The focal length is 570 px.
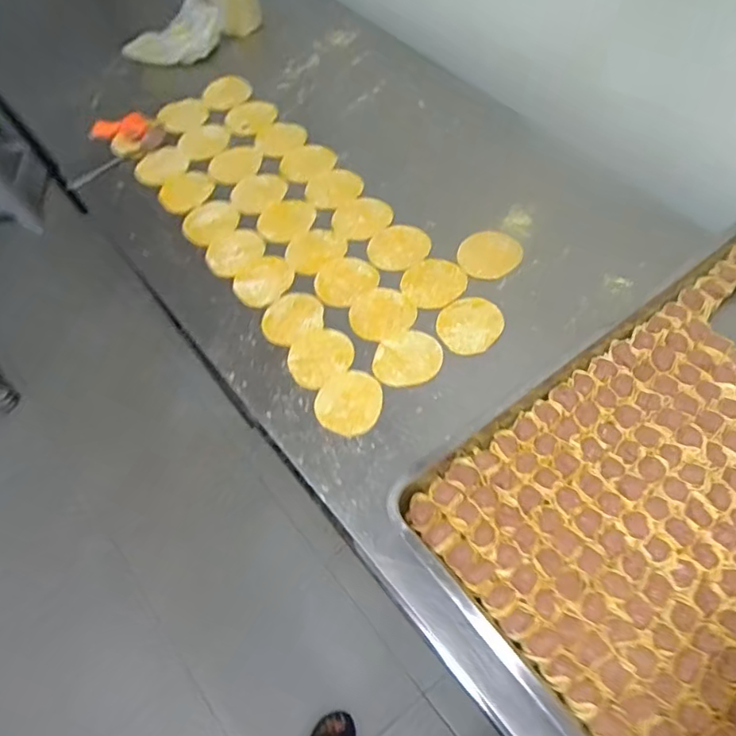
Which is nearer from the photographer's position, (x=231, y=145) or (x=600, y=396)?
(x=600, y=396)

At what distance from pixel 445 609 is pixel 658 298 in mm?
429

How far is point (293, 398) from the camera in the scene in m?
0.693

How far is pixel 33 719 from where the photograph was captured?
1.772 meters

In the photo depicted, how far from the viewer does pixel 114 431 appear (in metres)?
1.830

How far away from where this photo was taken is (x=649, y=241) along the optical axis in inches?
30.02

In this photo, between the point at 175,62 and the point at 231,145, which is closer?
the point at 231,145

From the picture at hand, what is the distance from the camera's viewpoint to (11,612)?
1.772 metres

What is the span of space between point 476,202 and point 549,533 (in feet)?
1.645

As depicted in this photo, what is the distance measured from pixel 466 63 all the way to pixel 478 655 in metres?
1.068

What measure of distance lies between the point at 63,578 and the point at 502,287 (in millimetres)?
1750

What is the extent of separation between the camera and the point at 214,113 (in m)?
1.015

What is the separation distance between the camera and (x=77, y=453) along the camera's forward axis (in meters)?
1.823

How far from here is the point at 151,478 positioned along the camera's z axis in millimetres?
1895

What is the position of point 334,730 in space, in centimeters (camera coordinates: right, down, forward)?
(-7.0, 77.1, 110.0)

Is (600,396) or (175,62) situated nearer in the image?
(600,396)

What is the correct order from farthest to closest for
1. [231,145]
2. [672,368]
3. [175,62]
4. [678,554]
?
1. [175,62]
2. [231,145]
3. [672,368]
4. [678,554]

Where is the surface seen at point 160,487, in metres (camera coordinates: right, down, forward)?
(-0.679, 0.413, 1.917)

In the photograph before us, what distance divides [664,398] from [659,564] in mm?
183

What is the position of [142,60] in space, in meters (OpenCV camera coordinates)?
(-0.364, -0.494, 1.081)

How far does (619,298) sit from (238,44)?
2.851 ft

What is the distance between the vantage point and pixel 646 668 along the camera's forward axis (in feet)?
1.421

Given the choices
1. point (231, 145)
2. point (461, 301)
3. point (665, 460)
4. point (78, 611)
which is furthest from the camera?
point (78, 611)
